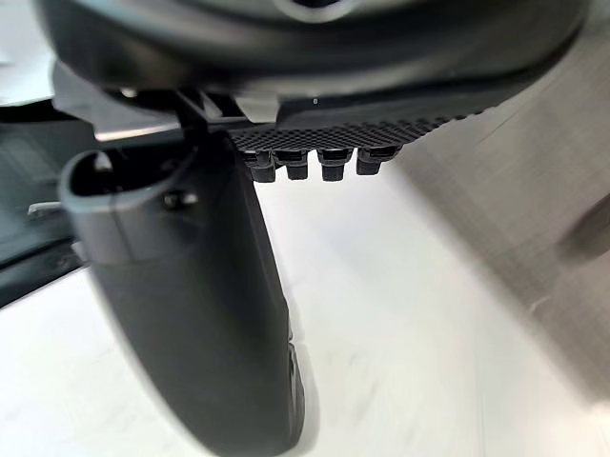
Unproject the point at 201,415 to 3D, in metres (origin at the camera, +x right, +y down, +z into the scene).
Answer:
(-0.031, 0.052, 0.083)

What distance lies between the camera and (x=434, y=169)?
0.582 meters

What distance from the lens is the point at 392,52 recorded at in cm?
4.4

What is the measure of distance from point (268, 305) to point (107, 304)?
1.36 inches

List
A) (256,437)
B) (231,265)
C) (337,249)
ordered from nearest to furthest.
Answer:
1. (231,265)
2. (256,437)
3. (337,249)

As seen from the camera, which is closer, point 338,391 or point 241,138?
point 241,138

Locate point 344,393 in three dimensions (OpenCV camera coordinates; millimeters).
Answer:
(29, 139, 249)

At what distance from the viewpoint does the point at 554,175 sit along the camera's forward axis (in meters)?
0.506

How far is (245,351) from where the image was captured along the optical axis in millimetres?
73

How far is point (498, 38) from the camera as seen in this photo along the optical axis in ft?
0.142

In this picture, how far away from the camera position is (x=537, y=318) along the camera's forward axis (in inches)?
24.28

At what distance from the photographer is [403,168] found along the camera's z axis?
606 millimetres

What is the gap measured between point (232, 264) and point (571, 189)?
65.2 cm

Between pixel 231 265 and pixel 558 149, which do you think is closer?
pixel 231 265

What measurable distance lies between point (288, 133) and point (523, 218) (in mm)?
636

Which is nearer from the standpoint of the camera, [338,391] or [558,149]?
[338,391]

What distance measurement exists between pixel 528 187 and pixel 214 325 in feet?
2.075

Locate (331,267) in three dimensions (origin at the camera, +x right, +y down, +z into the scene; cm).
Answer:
(2.4, 4.1, 33.6)

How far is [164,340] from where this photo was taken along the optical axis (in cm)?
6.5

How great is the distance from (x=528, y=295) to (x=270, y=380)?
0.707m

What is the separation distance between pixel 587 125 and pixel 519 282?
310 millimetres

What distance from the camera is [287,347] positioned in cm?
8.8

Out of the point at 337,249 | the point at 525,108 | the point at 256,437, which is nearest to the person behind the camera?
the point at 256,437
